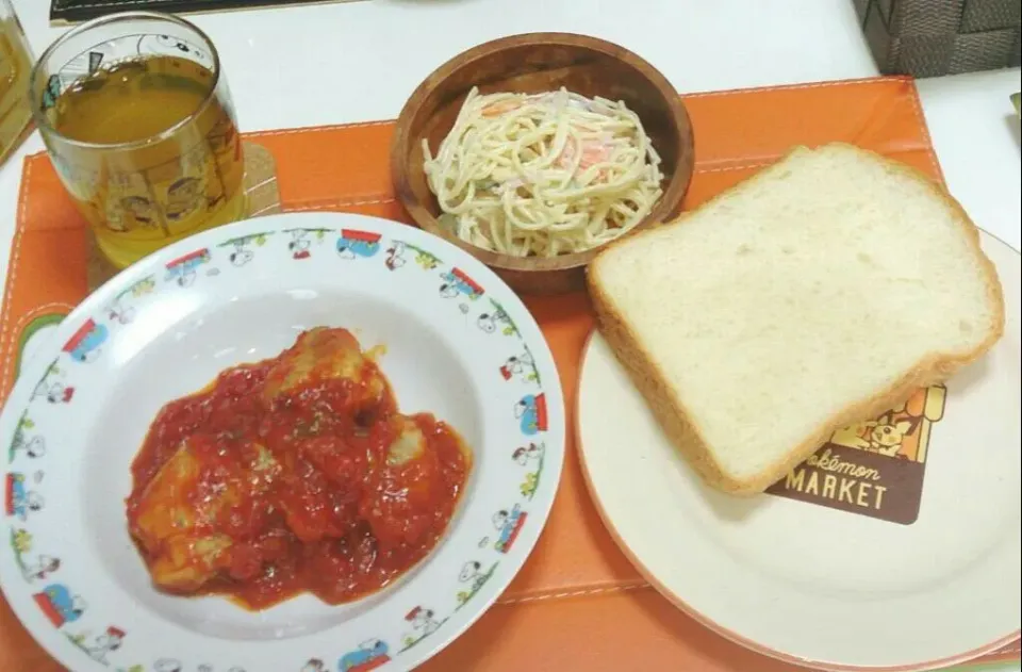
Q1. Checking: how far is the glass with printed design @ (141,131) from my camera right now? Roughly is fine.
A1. ~54 cm

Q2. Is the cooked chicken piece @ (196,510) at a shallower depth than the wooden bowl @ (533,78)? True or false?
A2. true

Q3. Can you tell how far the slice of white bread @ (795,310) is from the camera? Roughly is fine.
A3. ~53 cm

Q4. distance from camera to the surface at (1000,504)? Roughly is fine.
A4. ~50 cm

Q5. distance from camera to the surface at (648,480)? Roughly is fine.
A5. ~51 cm

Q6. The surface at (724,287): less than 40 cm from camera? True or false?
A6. false

